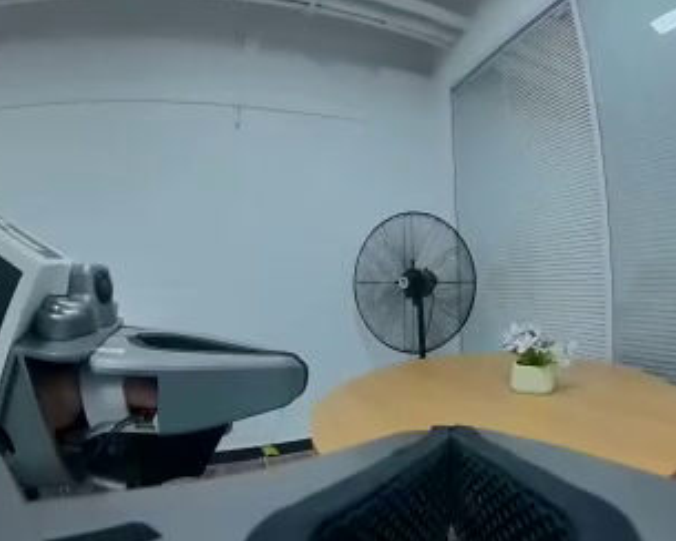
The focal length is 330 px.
Is it point (355, 280) or point (628, 5) that's closer to the camera?
Point (628, 5) is closest.
Tell me the distance between the camera and point (486, 123). Give it in m.
Maybe 1.67 m.
Give the depth of point (236, 402) relative to the camera. Give it in m.
Somewhere near 0.15 m.
